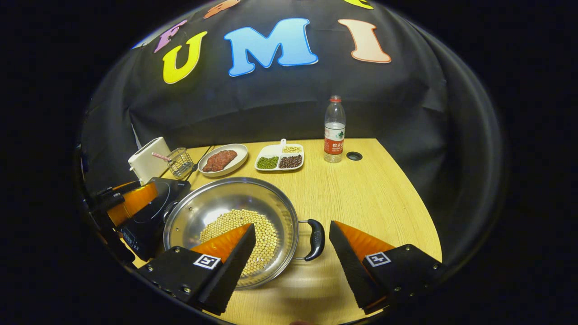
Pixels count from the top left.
From where this photo was taken, how far away is pixel (376, 104)? (Unit: metres) Answer in JSON. -> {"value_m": 0.442}
I want the one farther from the camera, pixel (380, 209) or pixel (265, 176). Answer in JSON. -> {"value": "pixel (265, 176)"}
Does pixel (351, 161) appear closer to the camera than pixel (278, 111) in this picture? Answer in JSON. -> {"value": true}
Distance of pixel (278, 111) relative to pixel (271, 216)? (Unit: metres) Answer in JSON. -> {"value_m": 0.432}
Would you say pixel (271, 216) or pixel (233, 87) is farther from the camera? Answer in JSON. -> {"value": "pixel (233, 87)"}
